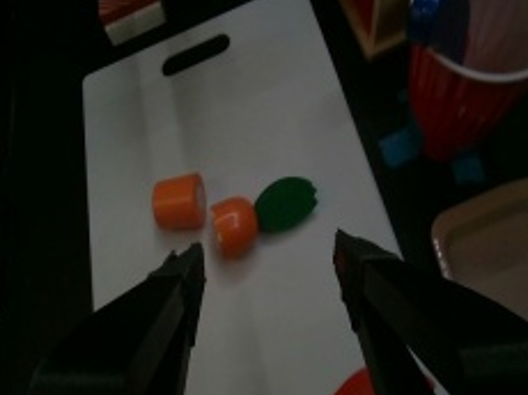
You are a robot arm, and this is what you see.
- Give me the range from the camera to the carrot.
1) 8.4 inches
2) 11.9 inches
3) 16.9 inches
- 2
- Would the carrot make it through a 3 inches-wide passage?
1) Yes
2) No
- 1
